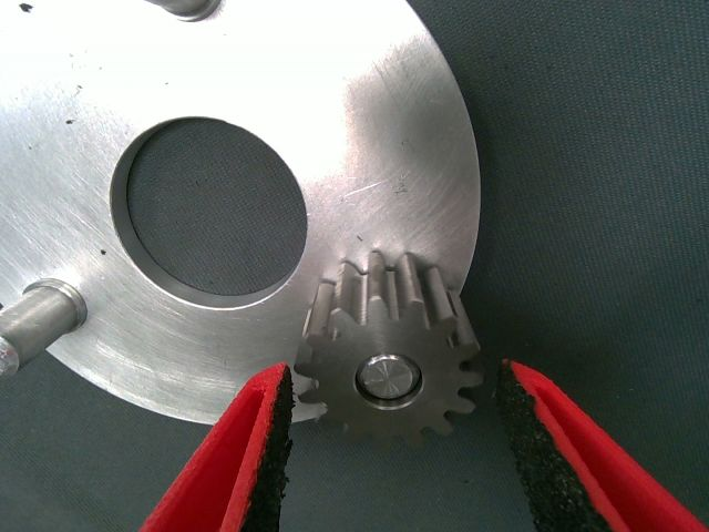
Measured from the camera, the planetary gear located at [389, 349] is 8.9 centimeters away.
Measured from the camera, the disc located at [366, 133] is 9.8 centimeters away.
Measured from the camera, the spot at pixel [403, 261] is 10.7 centimeters away.
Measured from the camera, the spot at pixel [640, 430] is 14.1 centimeters away.
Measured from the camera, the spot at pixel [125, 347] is 12.3 centimeters away.
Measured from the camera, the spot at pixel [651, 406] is 13.7 centimeters away.
